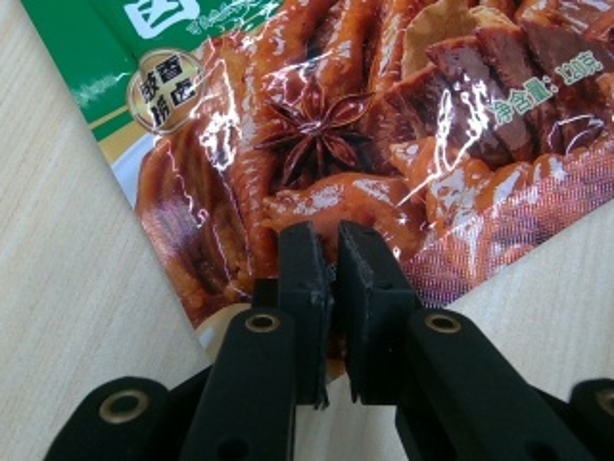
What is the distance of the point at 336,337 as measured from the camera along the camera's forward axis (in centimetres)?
9.4

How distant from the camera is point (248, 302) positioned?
0.11 m

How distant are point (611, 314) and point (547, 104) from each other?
6.0 cm

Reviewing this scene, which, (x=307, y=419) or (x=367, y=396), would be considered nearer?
(x=367, y=396)

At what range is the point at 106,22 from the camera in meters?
0.12

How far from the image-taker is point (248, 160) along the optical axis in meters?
0.11

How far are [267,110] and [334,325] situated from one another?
0.06 metres

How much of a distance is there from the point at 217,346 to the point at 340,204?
49 millimetres

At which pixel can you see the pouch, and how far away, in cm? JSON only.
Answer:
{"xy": [344, 123], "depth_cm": 11.6}

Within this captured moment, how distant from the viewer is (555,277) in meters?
0.12

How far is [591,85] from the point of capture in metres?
0.12

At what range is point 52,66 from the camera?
0.13 metres

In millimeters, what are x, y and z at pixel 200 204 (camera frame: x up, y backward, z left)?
(7, -113, 29)

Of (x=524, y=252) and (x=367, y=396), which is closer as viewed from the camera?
(x=367, y=396)

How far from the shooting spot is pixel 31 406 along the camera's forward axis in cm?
10.7

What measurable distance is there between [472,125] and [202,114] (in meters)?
0.08

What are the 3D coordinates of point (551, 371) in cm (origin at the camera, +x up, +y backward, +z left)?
(-3.7, -11.2, -6.5)
